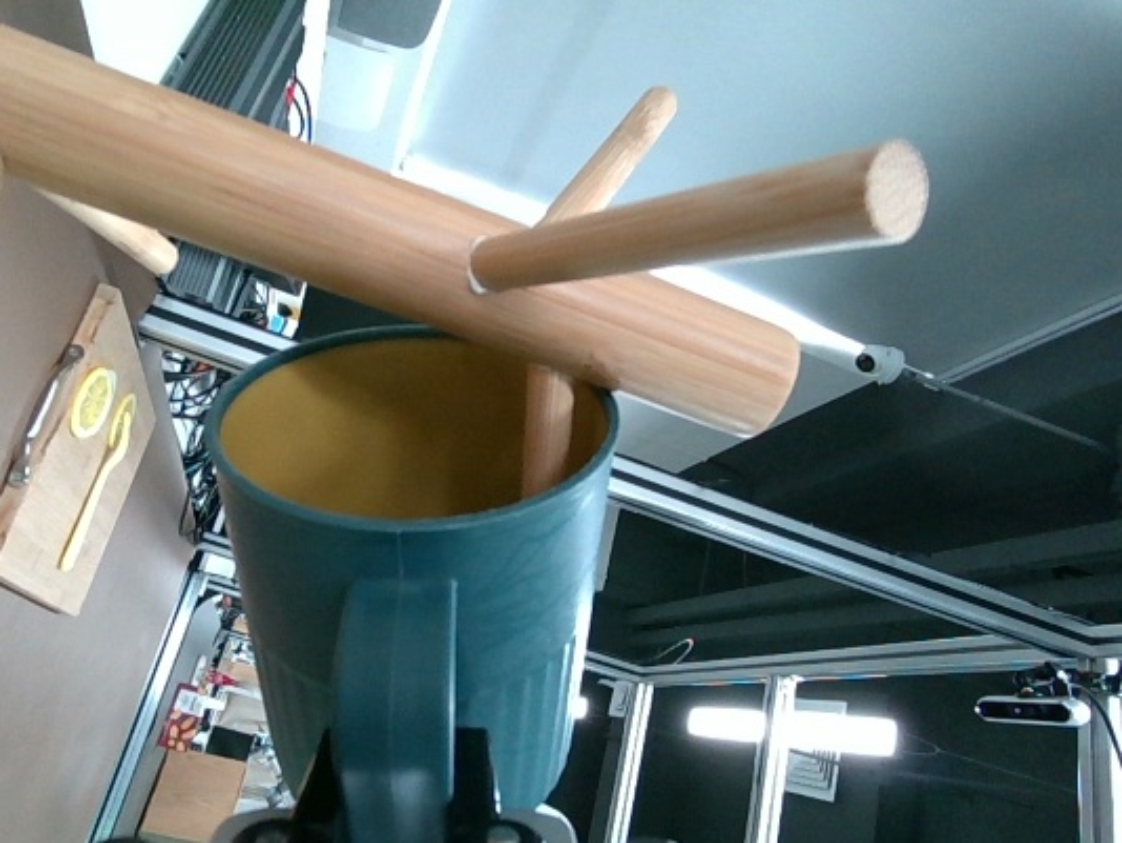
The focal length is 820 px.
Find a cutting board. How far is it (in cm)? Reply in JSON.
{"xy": [32, 520], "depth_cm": 62.3}
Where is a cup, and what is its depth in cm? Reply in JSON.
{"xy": [419, 598], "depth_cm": 12.3}
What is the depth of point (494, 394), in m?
0.188
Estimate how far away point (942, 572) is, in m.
0.953
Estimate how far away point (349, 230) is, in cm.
14.2
